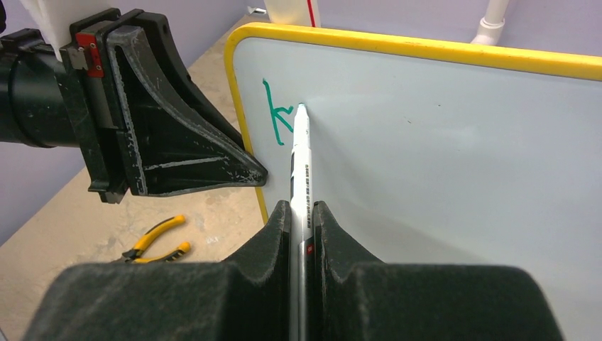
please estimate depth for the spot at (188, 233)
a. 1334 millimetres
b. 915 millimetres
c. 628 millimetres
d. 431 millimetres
d
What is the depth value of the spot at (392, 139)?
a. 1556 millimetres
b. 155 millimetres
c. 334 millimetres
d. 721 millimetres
b
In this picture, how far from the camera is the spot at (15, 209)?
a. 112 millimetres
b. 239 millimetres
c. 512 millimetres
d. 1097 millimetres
c
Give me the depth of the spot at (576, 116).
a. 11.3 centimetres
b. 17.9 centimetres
a
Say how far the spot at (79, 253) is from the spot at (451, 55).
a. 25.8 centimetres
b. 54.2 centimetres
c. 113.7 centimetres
b
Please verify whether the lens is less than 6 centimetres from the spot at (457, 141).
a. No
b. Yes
a
